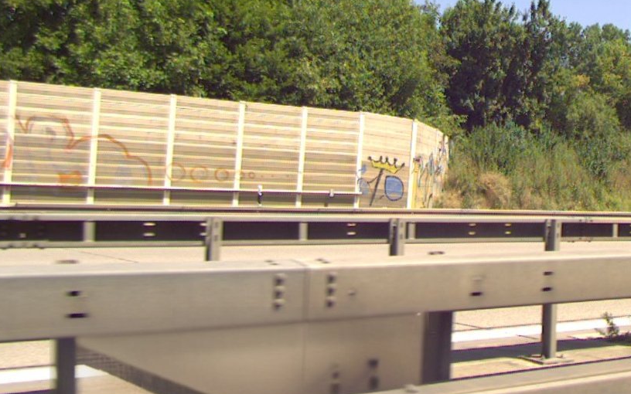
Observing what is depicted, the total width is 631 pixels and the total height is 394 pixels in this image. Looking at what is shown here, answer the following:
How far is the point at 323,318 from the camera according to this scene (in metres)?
2.50

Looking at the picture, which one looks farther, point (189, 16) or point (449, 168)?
point (449, 168)

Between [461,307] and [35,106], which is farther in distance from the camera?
[35,106]

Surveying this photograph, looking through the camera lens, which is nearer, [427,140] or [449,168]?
[427,140]

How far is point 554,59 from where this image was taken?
119 feet

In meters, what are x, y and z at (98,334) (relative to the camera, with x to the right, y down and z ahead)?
(-0.59, 0.37, 2.24)

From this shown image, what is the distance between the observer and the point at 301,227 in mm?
5109

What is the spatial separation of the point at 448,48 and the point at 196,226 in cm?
3276

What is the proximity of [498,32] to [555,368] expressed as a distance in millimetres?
34189

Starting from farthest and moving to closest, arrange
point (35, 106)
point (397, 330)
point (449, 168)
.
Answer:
point (449, 168), point (35, 106), point (397, 330)

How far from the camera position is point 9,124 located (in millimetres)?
21102

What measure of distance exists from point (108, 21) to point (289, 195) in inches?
293

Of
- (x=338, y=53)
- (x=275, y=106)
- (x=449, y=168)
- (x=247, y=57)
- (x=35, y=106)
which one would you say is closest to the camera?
(x=35, y=106)

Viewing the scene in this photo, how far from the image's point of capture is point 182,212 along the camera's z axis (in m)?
4.73

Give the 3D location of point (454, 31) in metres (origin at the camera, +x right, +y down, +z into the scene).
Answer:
(6.64, -7.62, 35.83)

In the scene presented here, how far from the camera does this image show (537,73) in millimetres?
35865

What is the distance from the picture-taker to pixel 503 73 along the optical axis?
37.4 m

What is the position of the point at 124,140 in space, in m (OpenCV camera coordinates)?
(-5.17, -1.52, 22.13)

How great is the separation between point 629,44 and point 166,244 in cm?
4233

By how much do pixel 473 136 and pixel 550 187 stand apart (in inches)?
162

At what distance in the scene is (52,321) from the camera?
224 centimetres

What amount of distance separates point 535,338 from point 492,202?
25.3 meters

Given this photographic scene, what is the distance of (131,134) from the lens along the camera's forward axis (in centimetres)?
2222
